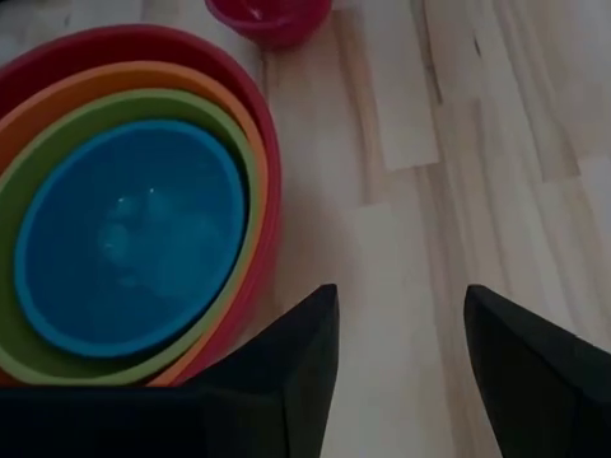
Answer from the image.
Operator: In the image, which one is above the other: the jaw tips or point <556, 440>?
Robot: In the image, the jaw tips are above point <556, 440>.
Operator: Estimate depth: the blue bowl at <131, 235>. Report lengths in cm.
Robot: 29.7 cm, roughly.
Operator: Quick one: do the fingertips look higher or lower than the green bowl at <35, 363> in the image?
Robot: The fingertips are higher in the image.
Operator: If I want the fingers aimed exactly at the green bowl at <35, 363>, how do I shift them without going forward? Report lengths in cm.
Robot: You'd go 19.7 cm to the left and 9.8 cm down.
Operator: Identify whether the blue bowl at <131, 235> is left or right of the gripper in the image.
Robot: From what I can see, left.
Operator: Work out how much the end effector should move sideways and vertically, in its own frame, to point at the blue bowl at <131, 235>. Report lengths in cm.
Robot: The in-plane displacement from the gripper axis to the blue bowl at <131, 235> amounts to 17.7 cm to the left and 5.2 cm down.
